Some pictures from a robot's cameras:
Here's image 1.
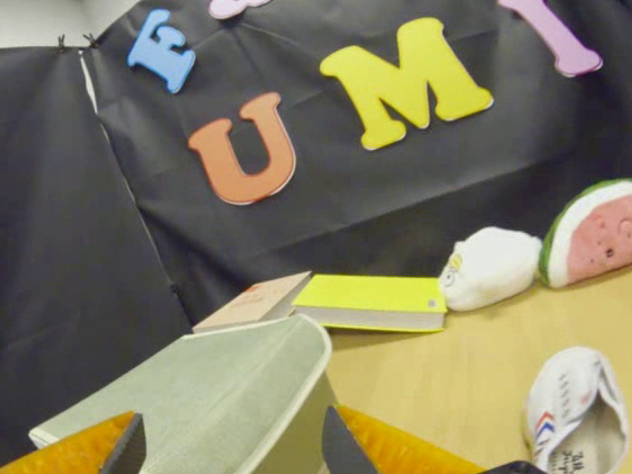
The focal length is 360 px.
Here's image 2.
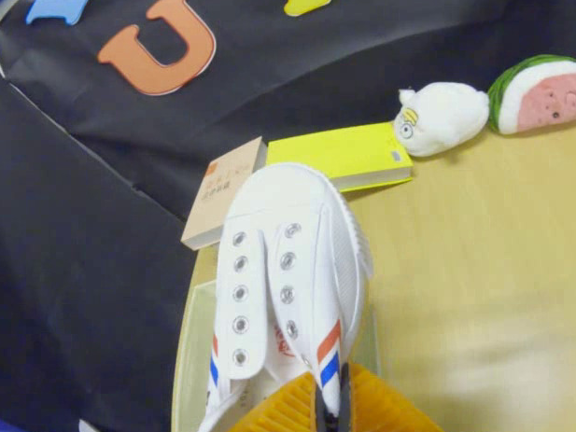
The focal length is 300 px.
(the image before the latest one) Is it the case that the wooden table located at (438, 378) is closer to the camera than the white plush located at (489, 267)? yes
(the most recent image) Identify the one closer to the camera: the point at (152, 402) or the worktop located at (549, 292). Between the point at (152, 402) and the worktop located at (549, 292), the one that comes first in depth is the worktop located at (549, 292).
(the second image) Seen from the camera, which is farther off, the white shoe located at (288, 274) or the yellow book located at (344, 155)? Between the white shoe located at (288, 274) and the yellow book located at (344, 155), the more distant from the lens is the yellow book.
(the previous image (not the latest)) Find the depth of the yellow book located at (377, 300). In camera coordinates, the yellow book located at (377, 300) has a depth of 618 mm.
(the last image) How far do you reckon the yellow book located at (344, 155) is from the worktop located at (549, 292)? Going straight from the yellow book located at (344, 155) to the worktop located at (549, 292) covers 436 mm.
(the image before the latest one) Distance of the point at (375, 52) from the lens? The estimated depth of the point at (375, 52) from the camera is 807 mm.
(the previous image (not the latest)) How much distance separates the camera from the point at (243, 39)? The picture puts the point at (243, 39) at a depth of 911 mm.
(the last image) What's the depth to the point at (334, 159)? The z-distance from the camera to the point at (334, 159) is 551 mm.
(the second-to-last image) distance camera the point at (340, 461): The range from the camera to the point at (340, 461) is 117 mm.
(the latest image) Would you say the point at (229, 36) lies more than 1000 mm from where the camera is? no
